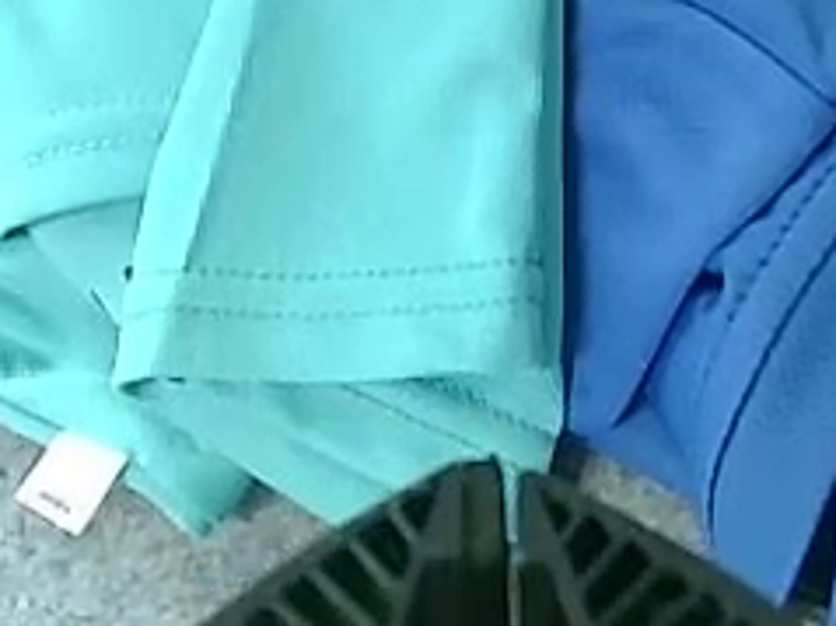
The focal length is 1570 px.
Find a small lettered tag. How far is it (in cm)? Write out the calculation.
Position in the image: (78, 466)
Edges: (47, 517), (92, 442)
Size in pixels = sqrt((92 - 47)^2 + (517 - 442)^2) = 87 px
True size: about 1.5 cm
Distance from the camera = focal length * true size / size in pixels = 1570 * 1.5 / 87 = 27.1 cm
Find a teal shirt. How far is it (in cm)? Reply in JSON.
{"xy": [131, 43], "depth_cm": 26.7}
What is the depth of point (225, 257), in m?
0.251
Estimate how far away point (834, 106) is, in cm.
24.1
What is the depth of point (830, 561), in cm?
23.8
